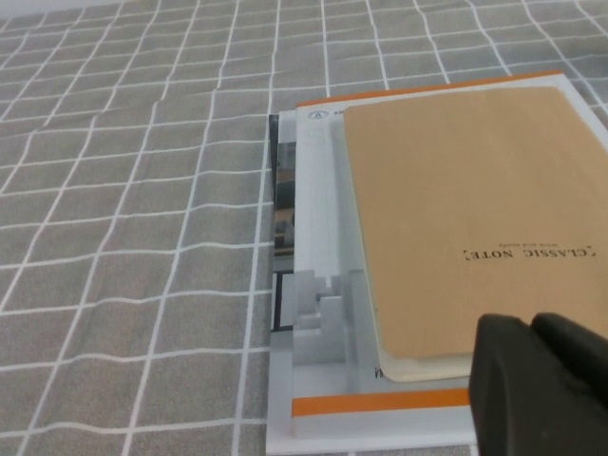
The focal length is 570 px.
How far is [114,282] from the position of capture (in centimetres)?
33.3

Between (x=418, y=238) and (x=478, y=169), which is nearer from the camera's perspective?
(x=418, y=238)

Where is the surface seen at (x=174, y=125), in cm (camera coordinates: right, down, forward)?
(-10.0, -8.9, 46.6)

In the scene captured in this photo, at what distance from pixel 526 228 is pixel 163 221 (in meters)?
0.217

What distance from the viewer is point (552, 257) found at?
25.9 cm

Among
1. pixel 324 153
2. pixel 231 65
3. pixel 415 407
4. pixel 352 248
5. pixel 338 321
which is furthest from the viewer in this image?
pixel 231 65

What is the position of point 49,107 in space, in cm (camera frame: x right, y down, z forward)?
(-22.2, -11.5, 52.1)

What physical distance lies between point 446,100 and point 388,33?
0.200 m

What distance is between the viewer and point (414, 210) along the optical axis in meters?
0.295

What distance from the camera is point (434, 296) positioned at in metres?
0.250

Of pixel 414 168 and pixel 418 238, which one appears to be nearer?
pixel 418 238

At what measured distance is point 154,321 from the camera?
0.305 m

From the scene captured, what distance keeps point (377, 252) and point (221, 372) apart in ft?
0.308

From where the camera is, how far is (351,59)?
20.23 inches

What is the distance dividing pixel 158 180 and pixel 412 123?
0.589ft

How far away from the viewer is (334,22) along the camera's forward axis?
1.911 feet

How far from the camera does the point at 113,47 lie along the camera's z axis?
2.008 ft

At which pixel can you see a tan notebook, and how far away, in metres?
[475, 218], 0.284 metres
